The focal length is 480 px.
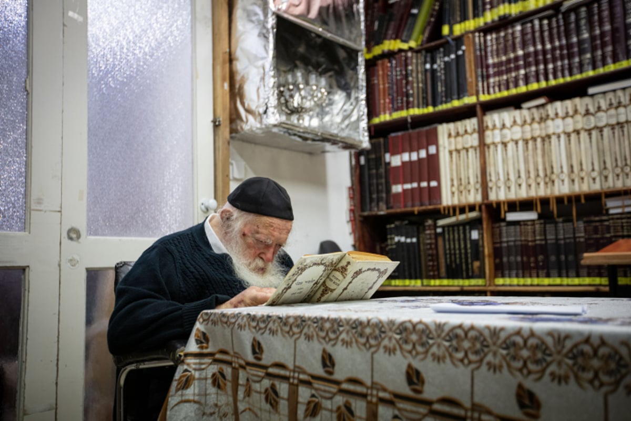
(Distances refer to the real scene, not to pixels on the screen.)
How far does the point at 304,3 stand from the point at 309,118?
609 millimetres

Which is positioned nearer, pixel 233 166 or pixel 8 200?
pixel 8 200

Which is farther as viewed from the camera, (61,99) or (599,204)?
(599,204)

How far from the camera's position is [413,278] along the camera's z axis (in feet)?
9.60

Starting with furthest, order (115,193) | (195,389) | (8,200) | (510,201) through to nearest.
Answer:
(510,201), (115,193), (8,200), (195,389)

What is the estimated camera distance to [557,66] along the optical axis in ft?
8.25

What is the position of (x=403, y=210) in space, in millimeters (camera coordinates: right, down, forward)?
(542, 2, 2961)

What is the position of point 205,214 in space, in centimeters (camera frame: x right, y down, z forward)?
(-58, 2, 255)

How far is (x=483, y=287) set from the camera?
8.62 feet

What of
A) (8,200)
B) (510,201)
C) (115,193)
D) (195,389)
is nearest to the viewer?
(195,389)

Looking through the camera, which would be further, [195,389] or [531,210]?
[531,210]

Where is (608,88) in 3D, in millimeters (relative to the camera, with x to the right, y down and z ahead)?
(1447, -601, 2375)

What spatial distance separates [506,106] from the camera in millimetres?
2801

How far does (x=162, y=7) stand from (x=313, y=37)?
876mm

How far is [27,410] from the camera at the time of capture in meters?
1.81

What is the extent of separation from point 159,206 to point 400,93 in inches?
64.4

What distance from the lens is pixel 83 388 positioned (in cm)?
200

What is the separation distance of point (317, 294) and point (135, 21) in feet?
5.97

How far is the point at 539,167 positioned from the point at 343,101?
1.19 metres

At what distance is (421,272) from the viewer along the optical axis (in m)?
2.91

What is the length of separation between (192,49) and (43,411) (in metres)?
1.86

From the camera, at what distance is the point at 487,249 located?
2668mm

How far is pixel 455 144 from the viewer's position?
9.25 feet
